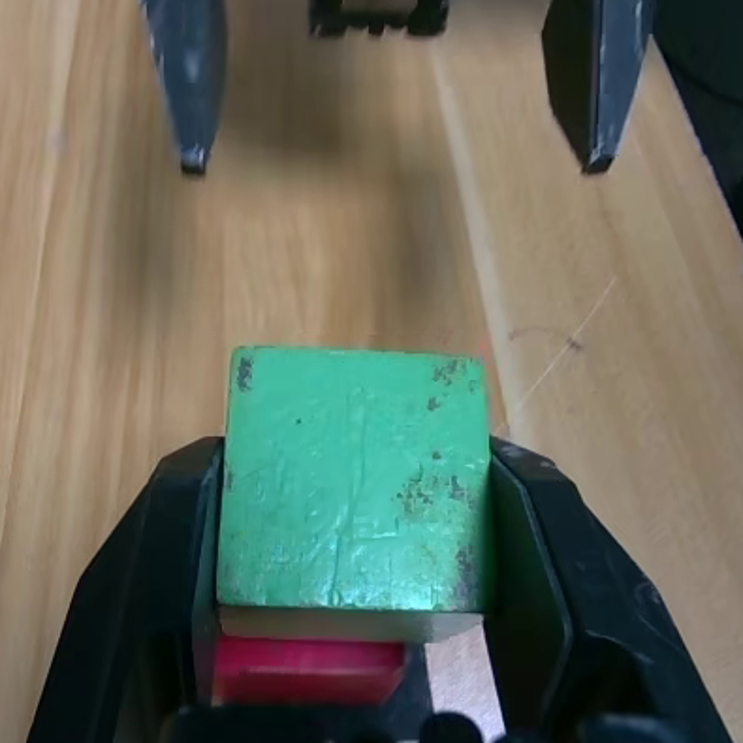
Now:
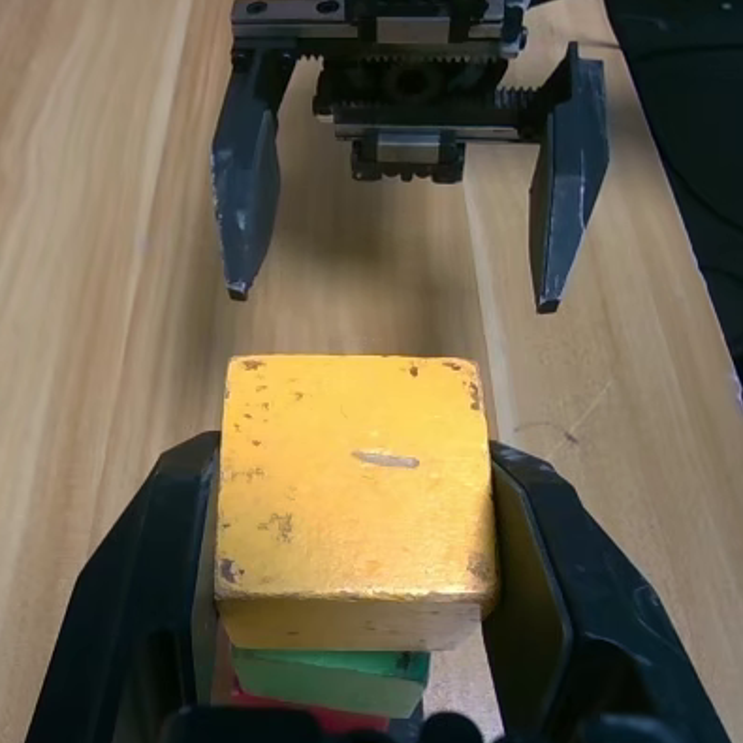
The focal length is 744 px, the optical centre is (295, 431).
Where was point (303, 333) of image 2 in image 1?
[256, 237]
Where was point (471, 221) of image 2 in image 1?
[442, 95]
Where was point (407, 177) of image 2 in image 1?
[377, 30]
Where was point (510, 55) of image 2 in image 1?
out of view
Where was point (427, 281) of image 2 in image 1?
[397, 172]
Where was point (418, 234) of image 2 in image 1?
[383, 119]
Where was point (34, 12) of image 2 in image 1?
out of view
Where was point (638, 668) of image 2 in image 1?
on the gripper
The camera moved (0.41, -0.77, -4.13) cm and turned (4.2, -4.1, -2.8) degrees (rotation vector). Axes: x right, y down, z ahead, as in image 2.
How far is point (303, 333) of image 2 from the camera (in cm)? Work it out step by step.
Match in image 1: (256, 237)
Lens distortion: small
Corrected for the turn = (256, 237) rotated by (-4.2, 4.1, 2.8) degrees = (318, 294)
Disparity in y = 294 - 333 = -39 px
Pixels from centre = 294 - 431 = -137 px
Depth = (focal length * move down - pixels from centre * move ahead) / disparity = (744 * (-0.77) - (-137) * (-4.13)) / (-39) = (-572.88 - 565.81) / (-39) = -1138.69 / (-39) = 29.2 cm
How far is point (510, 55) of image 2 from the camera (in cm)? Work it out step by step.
Match in image 1: out of view, so can't triangulate
Estimated depth ≈ 19.6 cm
